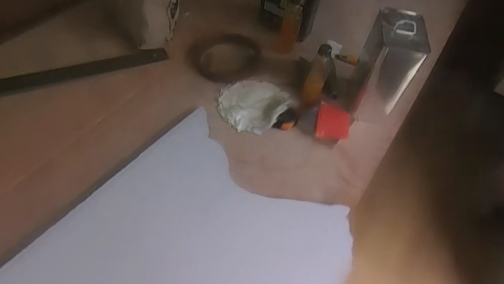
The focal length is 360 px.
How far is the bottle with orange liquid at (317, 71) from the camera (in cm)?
89.1
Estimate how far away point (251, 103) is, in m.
0.92
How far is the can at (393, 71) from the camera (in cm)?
89.6
